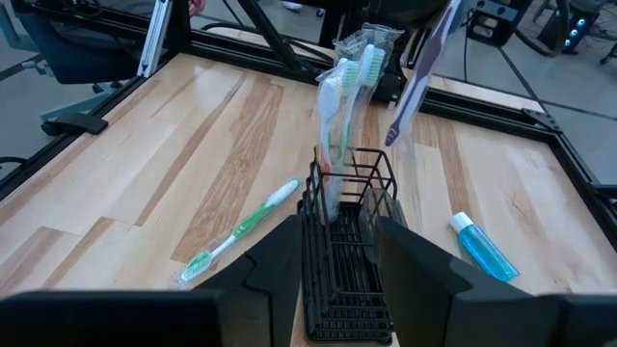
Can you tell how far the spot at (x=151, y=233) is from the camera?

Somewhere near 321 mm.

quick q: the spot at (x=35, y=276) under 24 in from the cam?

yep

